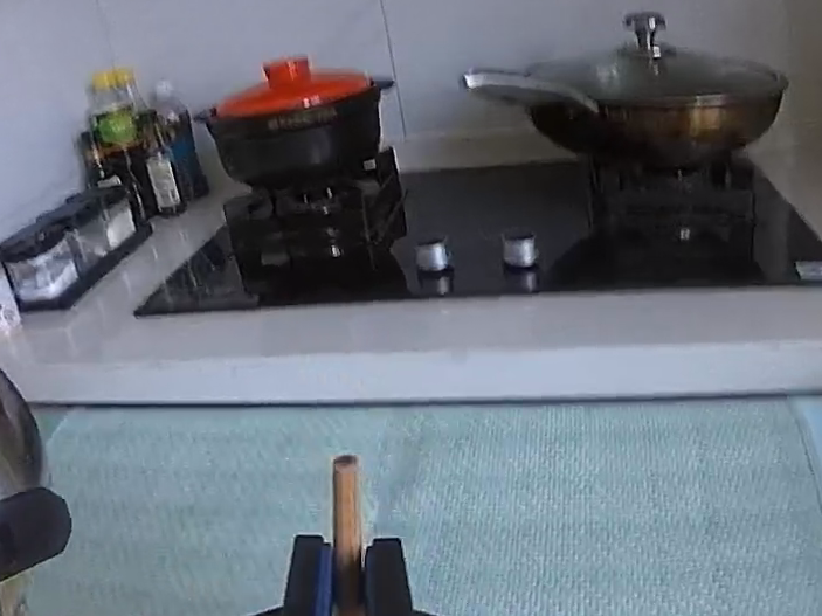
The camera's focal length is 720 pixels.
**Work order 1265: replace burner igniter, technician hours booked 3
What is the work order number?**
1265

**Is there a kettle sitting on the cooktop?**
No, there is no kettle on the cooktop.

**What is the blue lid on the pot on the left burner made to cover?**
The lid is orange-red, not blue; it covers a dark pot.

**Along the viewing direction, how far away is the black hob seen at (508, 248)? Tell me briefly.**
The range from the camera to the black hob seen at (508, 248) is 69.6cm.

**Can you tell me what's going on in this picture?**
A gripper holding a wooden stick faces a kitchen counter with cookware on a gas stove and bottles and seasoning jars off to the left.

